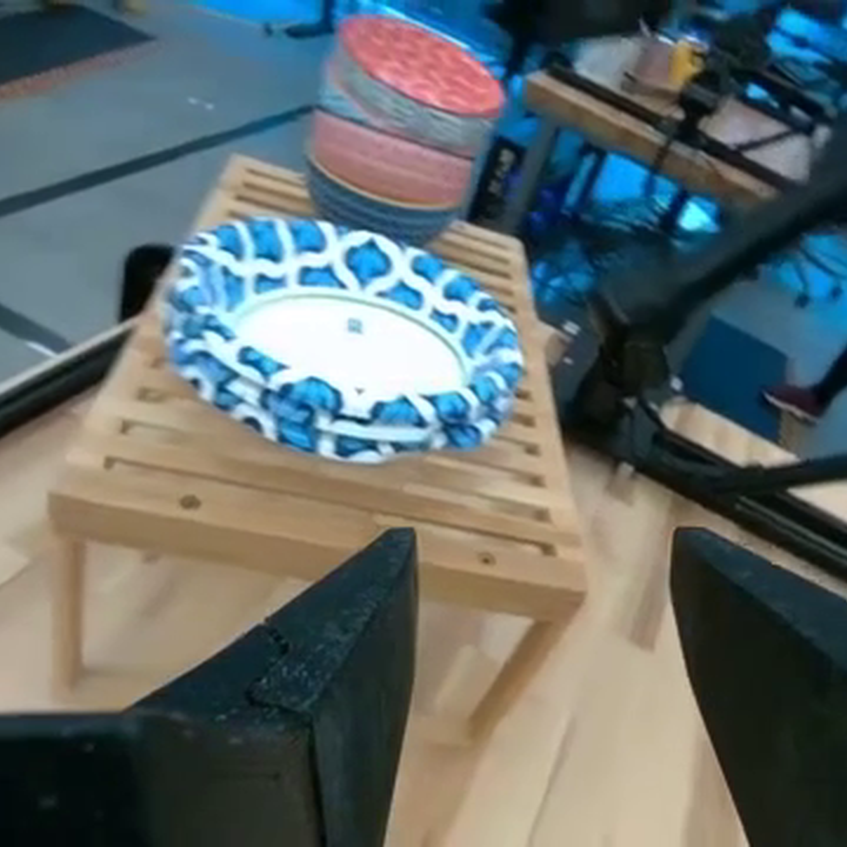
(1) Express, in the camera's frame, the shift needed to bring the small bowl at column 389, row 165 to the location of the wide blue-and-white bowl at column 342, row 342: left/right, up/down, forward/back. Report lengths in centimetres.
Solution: 2.1 cm left, 12.6 cm down and 6.0 cm back.
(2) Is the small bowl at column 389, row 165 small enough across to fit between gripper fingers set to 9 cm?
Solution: Yes.
